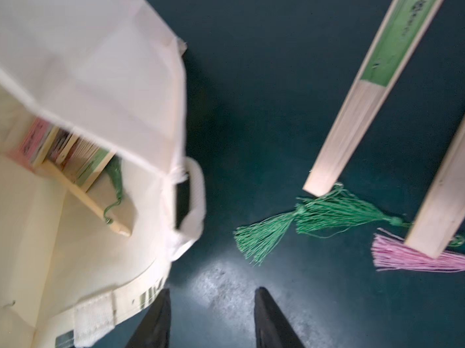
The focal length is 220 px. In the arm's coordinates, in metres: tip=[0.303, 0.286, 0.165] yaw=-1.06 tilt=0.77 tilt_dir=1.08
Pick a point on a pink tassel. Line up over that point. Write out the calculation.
Pink tassel: pixel (432, 260)
Going straight down, the gripper lands at: (273, 254)
Error right in the image: about 0.121 m
Error up in the image: about 0.005 m, after correcting for the viewing angle (in raw pixels, the point is below the landing spot)
Image right, in the arm's axes = (cos(yaw), sin(yaw)) = (cos(-1.06), sin(-1.06)) = (0.489, -0.872)
Image up, in the arm's axes = (-sin(yaw), cos(yaw)) = (0.872, 0.489)
Move = error right * image right + error up * image up = 0.121 * (0.489, -0.872) + 0.005 * (0.872, 0.489) = (0.064, -0.103) m
New position = tip + move = (0.303, 0.286) + (0.064, -0.103) = (0.367, 0.183) m
Distance to move = sqrt(0.064^2 + (-0.103)^2) = 0.121 m
Lined up to begin with (within 0.02 m)? 0.121 >= 0.02, so no
